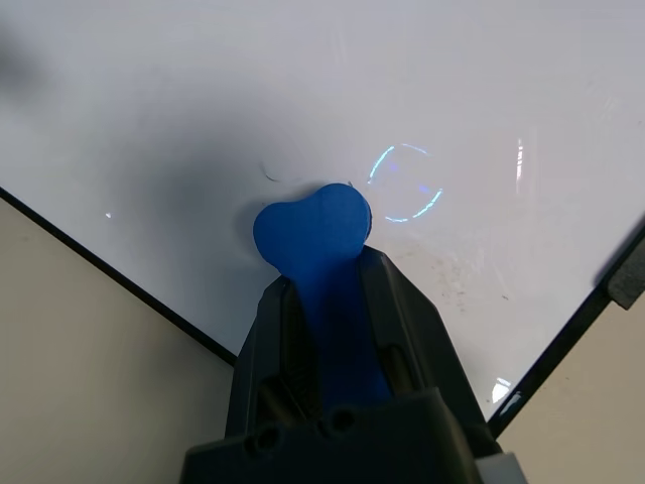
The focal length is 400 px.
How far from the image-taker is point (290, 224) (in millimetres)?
119

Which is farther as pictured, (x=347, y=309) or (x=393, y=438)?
(x=347, y=309)

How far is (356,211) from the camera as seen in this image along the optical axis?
0.118 meters

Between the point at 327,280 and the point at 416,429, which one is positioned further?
the point at 327,280

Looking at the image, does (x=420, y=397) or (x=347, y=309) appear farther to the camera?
(x=347, y=309)

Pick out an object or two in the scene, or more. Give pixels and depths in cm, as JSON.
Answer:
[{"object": "eraser", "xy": [313, 227], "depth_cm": 11.8}]

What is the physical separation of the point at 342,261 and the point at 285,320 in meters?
0.025

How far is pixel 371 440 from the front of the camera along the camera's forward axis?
59 millimetres

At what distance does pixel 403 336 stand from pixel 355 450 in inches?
1.17

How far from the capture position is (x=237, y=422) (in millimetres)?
82

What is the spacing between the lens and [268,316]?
106 millimetres

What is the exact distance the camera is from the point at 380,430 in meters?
0.060

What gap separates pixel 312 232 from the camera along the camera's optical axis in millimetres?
118

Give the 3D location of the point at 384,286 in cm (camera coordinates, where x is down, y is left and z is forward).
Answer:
(1.1, -1.7, 10.0)

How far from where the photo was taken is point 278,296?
0.113 m

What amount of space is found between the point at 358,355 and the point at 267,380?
41 millimetres

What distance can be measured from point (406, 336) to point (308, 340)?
4.1cm

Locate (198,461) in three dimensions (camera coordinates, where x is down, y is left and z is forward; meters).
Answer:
(0.037, 0.020, 0.067)
